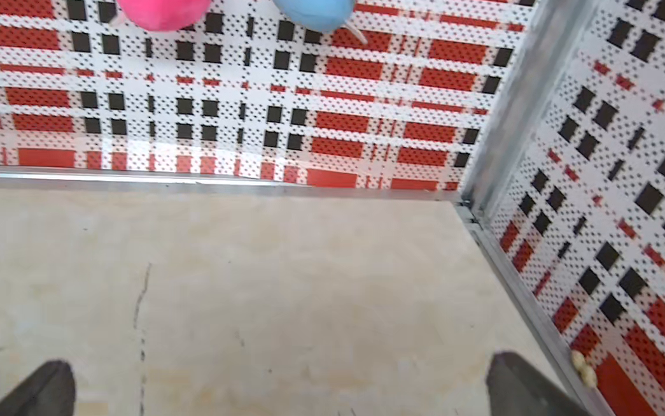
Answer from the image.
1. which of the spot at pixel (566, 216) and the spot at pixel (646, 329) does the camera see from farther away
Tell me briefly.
The spot at pixel (566, 216) is more distant.
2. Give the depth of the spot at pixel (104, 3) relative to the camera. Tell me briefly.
Around 39.5 centimetres.
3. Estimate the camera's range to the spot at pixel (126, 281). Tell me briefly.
Approximately 39.3 centimetres.
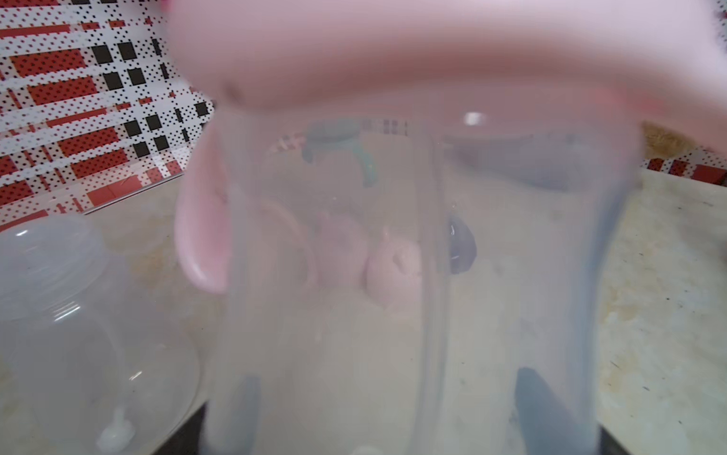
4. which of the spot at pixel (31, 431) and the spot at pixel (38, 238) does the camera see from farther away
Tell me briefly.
The spot at pixel (31, 431) is more distant.
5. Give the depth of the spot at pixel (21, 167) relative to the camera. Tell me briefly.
Around 45.4 centimetres.
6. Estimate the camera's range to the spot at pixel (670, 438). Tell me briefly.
Approximately 20.1 centimetres.
